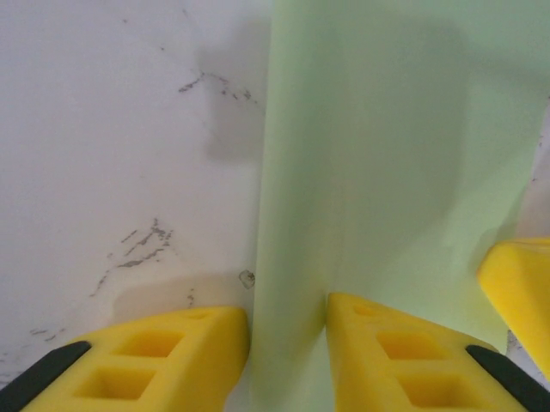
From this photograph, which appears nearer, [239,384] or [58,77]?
[58,77]

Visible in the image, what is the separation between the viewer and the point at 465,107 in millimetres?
92

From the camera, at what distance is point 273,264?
0.09m

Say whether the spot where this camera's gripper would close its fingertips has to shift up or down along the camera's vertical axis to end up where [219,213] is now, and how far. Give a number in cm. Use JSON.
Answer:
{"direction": "up", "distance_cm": 2.8}

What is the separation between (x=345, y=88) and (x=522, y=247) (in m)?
0.07

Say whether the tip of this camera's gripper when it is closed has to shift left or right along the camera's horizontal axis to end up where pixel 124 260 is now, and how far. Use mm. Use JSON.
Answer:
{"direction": "left", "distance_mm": 34}

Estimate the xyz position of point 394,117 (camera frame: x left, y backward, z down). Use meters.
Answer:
(-0.031, -0.087, -0.023)

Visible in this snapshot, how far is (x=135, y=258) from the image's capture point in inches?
2.95

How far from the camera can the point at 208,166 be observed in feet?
0.24

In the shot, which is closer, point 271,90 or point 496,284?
point 271,90

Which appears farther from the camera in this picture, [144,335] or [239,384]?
[239,384]

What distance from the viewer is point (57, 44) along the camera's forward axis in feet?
0.20

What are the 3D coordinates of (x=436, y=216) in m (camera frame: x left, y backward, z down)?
(-0.048, -0.099, 0.004)

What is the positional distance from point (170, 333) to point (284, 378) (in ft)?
0.13

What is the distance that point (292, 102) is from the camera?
0.08 meters

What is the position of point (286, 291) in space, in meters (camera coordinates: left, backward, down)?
(-0.003, -0.087, 0.023)

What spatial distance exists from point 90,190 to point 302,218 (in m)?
0.05

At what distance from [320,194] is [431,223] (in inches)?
1.53

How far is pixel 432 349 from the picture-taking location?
64 mm

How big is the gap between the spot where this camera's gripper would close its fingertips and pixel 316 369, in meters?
0.02

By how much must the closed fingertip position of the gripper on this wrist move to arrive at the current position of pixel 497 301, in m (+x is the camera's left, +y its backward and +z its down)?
(-0.065, -0.004, -0.001)

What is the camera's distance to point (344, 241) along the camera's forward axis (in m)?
0.09

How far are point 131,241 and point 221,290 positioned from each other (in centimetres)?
2.5

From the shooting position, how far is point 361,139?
85 millimetres

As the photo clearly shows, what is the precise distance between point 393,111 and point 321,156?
0.075 feet
